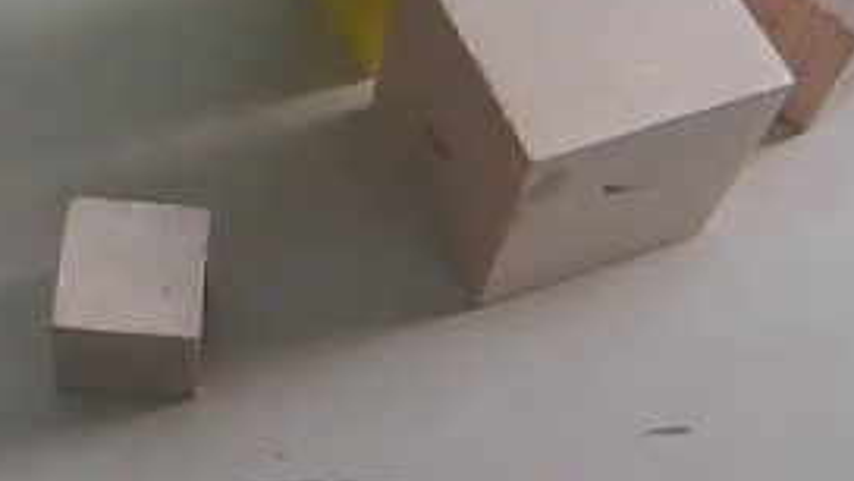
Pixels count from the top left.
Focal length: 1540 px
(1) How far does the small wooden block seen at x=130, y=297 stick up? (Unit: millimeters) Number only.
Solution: 40
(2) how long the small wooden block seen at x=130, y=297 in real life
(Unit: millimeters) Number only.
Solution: 53
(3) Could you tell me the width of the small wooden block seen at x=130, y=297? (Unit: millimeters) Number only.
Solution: 37
